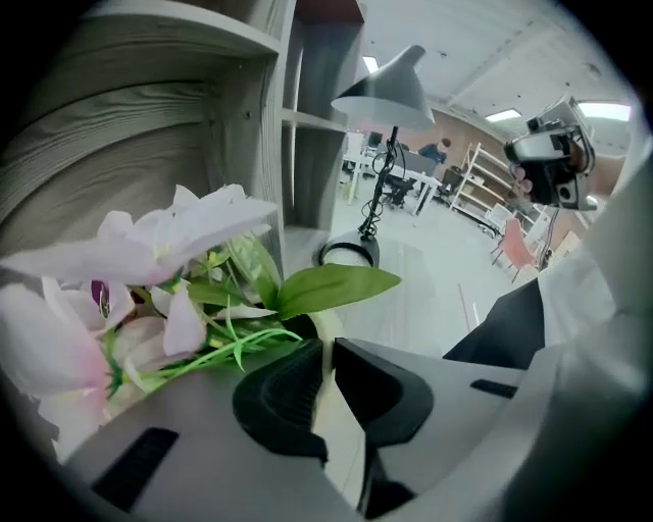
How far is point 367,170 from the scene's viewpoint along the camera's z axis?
269.7 cm

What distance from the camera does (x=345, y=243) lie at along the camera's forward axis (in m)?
0.414

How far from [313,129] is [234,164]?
0.258 m

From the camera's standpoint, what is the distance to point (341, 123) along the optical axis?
27.4 centimetres

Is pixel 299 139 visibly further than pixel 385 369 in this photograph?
Yes

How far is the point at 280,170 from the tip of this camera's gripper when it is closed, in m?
0.169

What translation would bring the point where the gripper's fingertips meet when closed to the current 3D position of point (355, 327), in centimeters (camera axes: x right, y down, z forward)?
(4.2, 6.3, 14.6)

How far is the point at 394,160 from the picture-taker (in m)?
0.291

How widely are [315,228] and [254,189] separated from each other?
0.312 m

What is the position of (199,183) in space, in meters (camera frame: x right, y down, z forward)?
(-0.185, -0.115, 0.172)

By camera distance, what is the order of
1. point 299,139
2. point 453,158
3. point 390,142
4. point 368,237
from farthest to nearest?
point 453,158 > point 368,237 > point 299,139 > point 390,142

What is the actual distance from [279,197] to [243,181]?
51 mm

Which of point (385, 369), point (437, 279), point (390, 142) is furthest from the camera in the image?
point (437, 279)

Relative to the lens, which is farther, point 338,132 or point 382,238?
point 382,238

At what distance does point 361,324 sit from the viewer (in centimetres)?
26.1

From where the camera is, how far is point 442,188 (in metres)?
2.250

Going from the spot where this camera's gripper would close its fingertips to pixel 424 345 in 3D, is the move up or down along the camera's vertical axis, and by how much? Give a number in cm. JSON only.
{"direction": "down", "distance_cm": 9.9}

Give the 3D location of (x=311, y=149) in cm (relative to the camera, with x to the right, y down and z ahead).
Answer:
(-3.8, -28.1, 33.3)

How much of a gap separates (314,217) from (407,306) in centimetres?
35.1

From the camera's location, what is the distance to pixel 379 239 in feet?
1.549

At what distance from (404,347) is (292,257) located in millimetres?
302

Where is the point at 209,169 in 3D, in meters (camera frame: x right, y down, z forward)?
(-0.164, -0.129, 0.166)

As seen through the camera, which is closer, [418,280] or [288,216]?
[418,280]

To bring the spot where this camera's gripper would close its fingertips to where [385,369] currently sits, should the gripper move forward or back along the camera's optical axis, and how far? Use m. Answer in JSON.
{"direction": "back", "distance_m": 0.048}

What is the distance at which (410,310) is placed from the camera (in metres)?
0.288

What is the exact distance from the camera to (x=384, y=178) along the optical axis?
321mm

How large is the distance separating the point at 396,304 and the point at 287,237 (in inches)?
12.84
